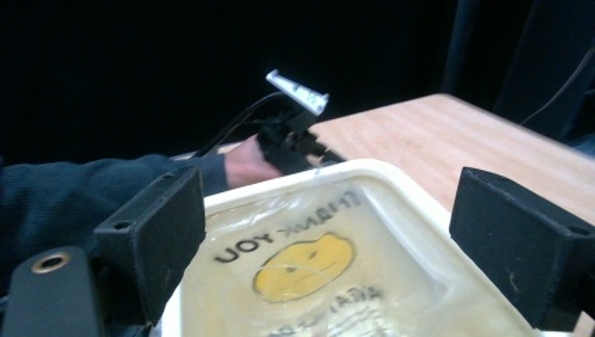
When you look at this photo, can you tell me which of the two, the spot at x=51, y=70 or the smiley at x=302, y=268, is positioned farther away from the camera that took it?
the spot at x=51, y=70
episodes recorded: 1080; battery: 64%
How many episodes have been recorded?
1080 episodes have been recorded.
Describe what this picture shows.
A plastic container with a thank-you message and a yellow smiley sits between dark gripper jaws, while a person's arm reaches toward a black device by a light wooden table.
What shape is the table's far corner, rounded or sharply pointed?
The table's far corner is rounded.
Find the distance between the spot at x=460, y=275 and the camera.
roughly 16.1 cm
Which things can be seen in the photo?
There is a plastic container with a yellow smiley, dark gripper jaws, a person's arm, a black device with a white piece, and a wooden table.
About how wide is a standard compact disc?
A standard compact disc is about 12 centimetres across.
